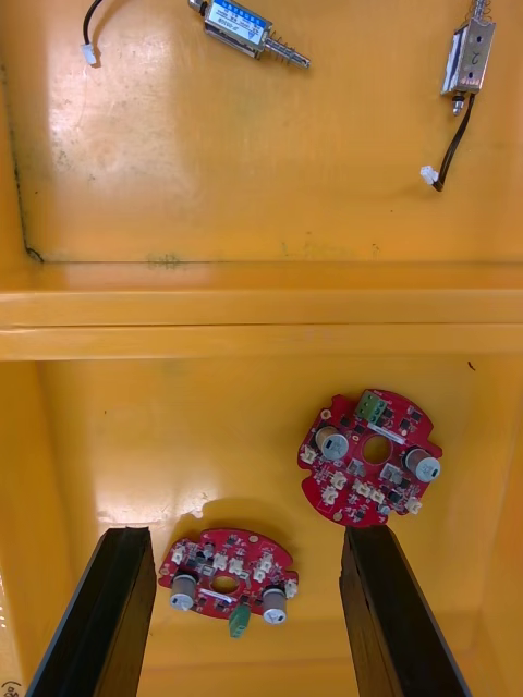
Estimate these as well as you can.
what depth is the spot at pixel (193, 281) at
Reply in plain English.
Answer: The spot at pixel (193, 281) appears at a camera distance of 20.1 centimeters.
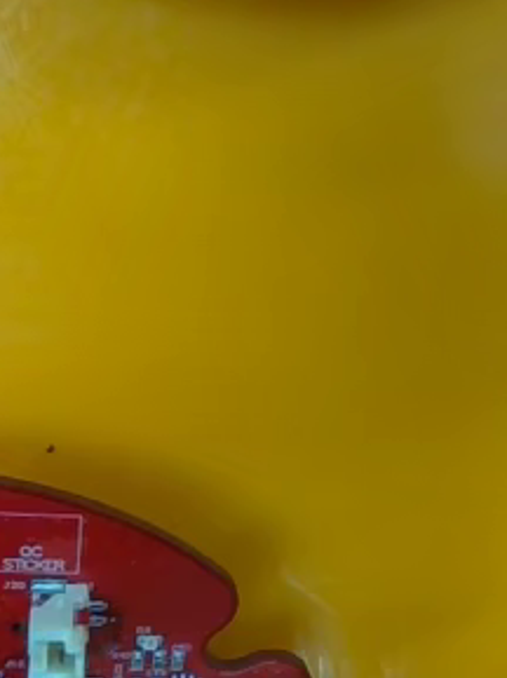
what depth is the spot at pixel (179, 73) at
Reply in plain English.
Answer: The spot at pixel (179, 73) appears at a camera distance of 9.6 centimeters.
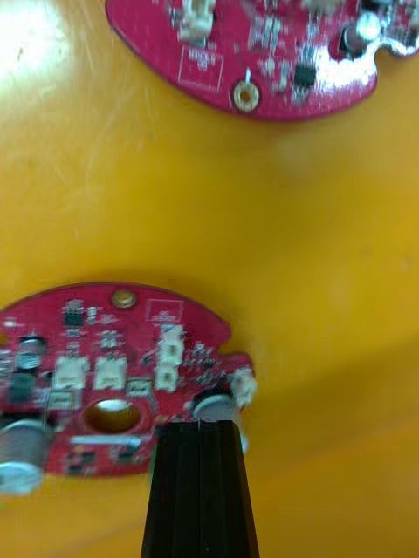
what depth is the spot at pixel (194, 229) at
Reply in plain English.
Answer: The spot at pixel (194, 229) appears at a camera distance of 10.5 centimeters.
